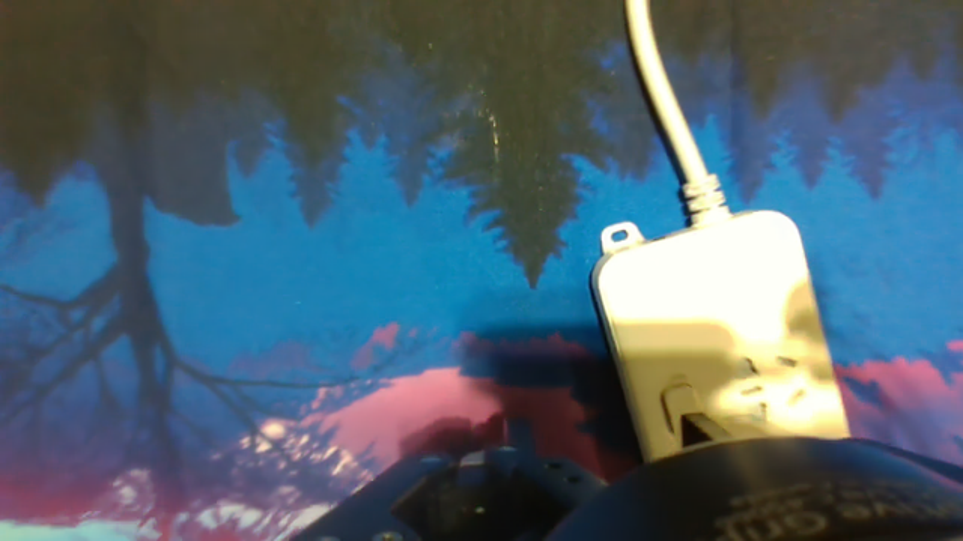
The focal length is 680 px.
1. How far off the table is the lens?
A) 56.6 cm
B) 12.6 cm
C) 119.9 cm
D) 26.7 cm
D
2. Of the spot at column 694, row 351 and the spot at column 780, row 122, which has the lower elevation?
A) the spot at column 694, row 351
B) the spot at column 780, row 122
B
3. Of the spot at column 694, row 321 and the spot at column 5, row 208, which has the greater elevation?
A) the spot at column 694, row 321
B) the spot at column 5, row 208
A
